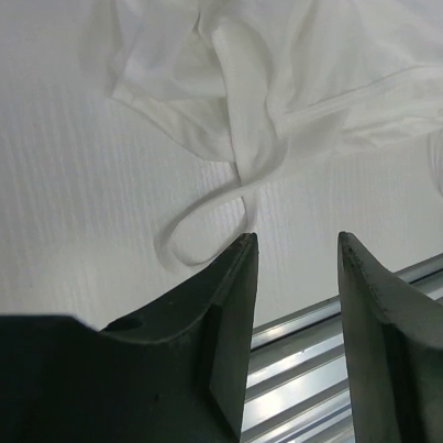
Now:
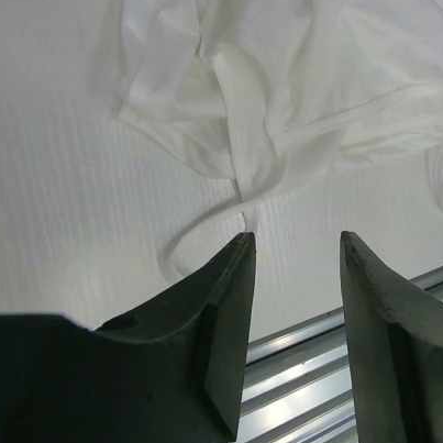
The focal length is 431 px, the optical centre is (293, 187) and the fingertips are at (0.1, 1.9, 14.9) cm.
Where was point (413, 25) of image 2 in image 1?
[419, 4]
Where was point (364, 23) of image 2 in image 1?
[368, 0]
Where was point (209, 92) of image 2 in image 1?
[208, 70]
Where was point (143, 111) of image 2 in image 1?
[139, 88]
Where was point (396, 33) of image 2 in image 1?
[401, 12]
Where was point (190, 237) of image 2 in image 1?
[187, 222]
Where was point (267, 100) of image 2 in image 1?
[269, 79]
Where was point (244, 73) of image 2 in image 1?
[245, 49]
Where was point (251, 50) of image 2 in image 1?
[253, 23]
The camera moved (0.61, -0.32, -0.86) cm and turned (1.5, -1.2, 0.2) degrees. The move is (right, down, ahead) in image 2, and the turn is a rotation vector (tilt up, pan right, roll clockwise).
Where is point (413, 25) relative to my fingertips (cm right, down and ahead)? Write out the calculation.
In image 1: (419, 4)
Lens distortion: small
With the camera's turn undone = (419, 4) rotated by (-1.5, 1.2, -0.2) degrees = (427, 16)
Disparity in x = 427 - 413 = 14 px
Pixels from centre = 427 - 293 = 134 px
Depth = (focal length · move right - pixels from centre · move ahead) / disparity = (431 · 0.61 - 134 · (-0.86)) / 14 = (262.91 - (-115.24)) / 14 = 378.15 / 14 = 27.0 cm
Right of the camera = (x - centre x) · depth / focal length = (413 - 293) · 27.0 / 431 = 7.5 cm
Down from the camera = (y - centre y) · depth / focal length = (25 - 187) · 27.0 / 431 = -10.1 cm
From the fingertips = (right, down, depth) - fingertips = (7.5, -10.1, 27.0) - (0.1, 1.9, 14.9) = (7.4, -12.0, 12.1) cm
Between the fingers? no
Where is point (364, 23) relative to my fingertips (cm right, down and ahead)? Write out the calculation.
In image 1: (368, 0)
Lens distortion: small
With the camera's turn undone = (368, 0) rotated by (-1.5, 1.2, -0.2) degrees = (376, 12)
Disparity in x = 376 - 364 = 12 px
Pixels from centre = 376 - 293 = 83 px
Depth = (focal length · move right - pixels from centre · move ahead) / disparity = (431 · 0.61 - 83 · (-0.86)) / 12 = (262.91 - (-71.38)) / 12 = 334.29 / 12 = 27.9 cm
Right of the camera = (x - centre x) · depth / focal length = (364 - 293) · 27.9 / 431 = 4.6 cm
Down from the camera = (y - centre y) · depth / focal length = (23 - 187) · 27.9 / 431 = -10.6 cm
From the fingertips = (right, down, depth) - fingertips = (4.6, -10.6, 27.9) - (0.1, 1.9, 14.9) = (4.5, -12.5, 13.0) cm
Between the fingers? no
